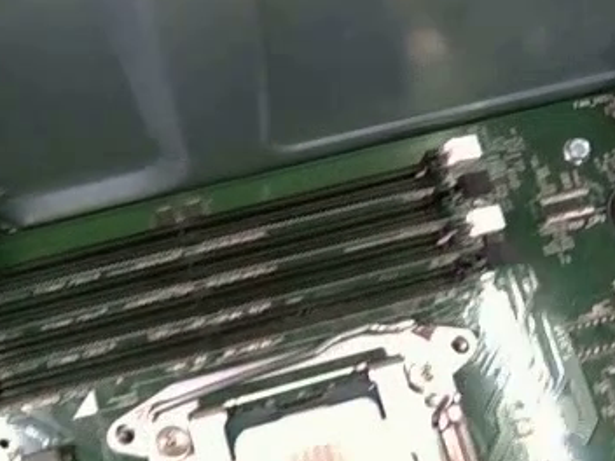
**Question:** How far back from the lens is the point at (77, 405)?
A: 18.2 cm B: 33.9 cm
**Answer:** A

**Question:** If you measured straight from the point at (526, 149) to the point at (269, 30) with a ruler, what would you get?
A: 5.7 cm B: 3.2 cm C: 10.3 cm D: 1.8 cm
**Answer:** C

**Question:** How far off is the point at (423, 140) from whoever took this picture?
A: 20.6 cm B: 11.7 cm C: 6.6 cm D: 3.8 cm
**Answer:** A

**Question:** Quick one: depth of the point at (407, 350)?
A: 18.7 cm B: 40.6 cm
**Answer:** A

